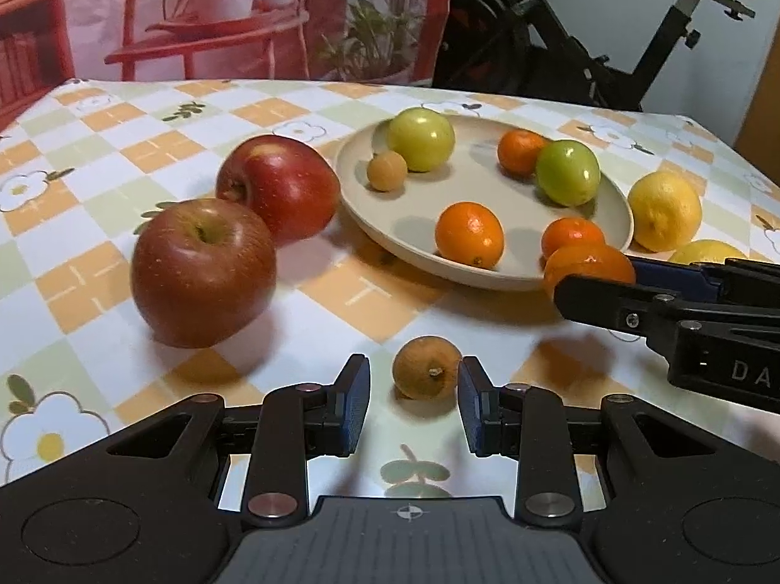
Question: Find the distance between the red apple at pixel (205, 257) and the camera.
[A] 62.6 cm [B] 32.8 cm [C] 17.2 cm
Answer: C

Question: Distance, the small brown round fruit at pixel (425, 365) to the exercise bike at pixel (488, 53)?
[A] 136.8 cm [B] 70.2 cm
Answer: A

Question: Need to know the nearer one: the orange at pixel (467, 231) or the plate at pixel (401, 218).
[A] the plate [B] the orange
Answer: B

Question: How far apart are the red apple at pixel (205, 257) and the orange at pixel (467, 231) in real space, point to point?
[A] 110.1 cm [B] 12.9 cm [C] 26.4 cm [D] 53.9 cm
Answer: B

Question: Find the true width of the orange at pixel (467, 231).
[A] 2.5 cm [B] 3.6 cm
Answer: B

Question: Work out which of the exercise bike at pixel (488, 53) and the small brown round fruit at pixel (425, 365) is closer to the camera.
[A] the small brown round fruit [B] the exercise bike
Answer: A

